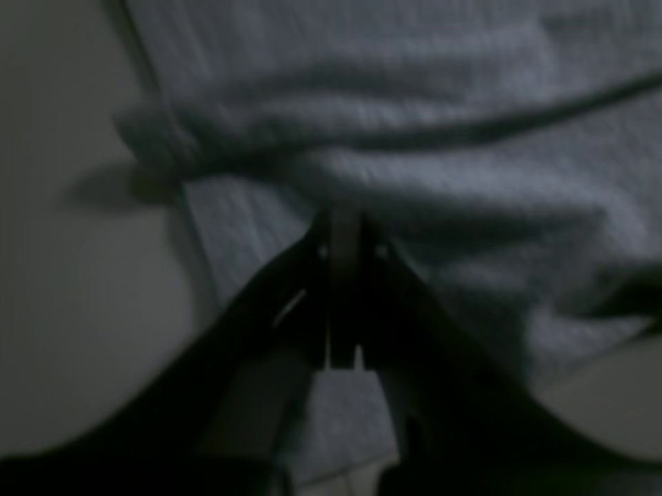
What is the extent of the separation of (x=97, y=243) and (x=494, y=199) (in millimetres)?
149

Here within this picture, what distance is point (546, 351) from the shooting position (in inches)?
4.66

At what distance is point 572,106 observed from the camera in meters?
0.134

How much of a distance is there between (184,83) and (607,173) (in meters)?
0.165

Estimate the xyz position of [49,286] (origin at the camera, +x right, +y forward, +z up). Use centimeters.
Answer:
(-11.0, 15.0, -1.5)

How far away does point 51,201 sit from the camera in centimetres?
15.5

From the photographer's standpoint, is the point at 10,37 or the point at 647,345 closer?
the point at 647,345

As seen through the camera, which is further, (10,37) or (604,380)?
(10,37)

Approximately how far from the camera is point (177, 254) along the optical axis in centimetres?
14.7

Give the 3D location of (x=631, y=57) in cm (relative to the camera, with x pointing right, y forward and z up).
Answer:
(11.4, 13.7, 7.2)

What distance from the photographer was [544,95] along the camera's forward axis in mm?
134

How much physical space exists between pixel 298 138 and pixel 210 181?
0.036 metres

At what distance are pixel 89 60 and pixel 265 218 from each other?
110 mm

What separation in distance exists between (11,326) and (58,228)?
0.137 feet

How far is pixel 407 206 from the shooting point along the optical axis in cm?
12.4

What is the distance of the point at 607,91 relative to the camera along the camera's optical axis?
0.448 feet

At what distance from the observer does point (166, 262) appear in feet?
0.482

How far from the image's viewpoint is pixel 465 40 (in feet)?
0.456

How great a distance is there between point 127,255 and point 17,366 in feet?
0.194

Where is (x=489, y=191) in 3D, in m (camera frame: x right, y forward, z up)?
(0.052, 0.121, 0.018)
